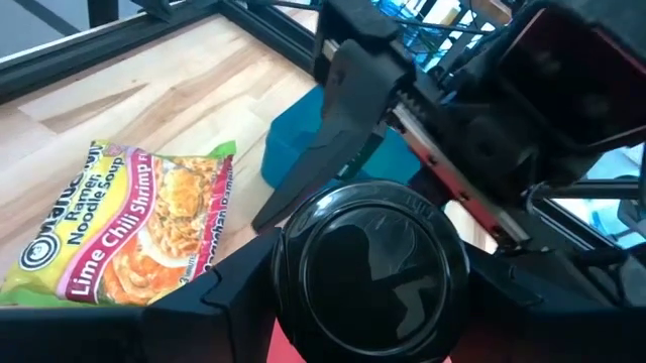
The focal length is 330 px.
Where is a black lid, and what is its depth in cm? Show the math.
Pixel: (363, 267)
Edge pixels: (272, 271), (469, 271)
Apparent size = 469 - 272 = 197 px
Physical size ~ 4.5 cm
Distance from the camera = focal length * physical size / apparent size = 330 * 4.5 / 197 = 7.5 cm
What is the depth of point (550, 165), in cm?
12.7
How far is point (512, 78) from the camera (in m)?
0.12
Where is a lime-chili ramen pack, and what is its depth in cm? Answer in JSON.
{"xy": [131, 222], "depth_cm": 21.7}
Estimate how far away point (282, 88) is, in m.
0.45
